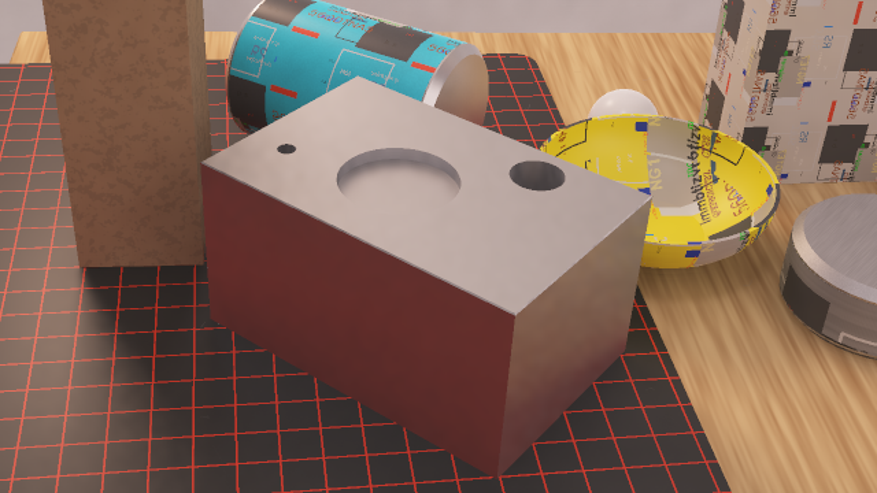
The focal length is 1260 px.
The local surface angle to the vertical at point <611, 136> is 25°.
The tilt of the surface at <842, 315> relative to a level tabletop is 90°.
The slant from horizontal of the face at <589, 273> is 90°.
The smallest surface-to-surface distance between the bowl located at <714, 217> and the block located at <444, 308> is 25 millimeters.
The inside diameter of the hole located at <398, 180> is 47 millimeters.
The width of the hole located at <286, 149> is 8 millimeters.
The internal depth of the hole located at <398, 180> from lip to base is 5 millimeters.
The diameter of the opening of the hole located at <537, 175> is 22 millimeters.
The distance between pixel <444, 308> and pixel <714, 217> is 208 millimeters.
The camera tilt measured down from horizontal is 35°.
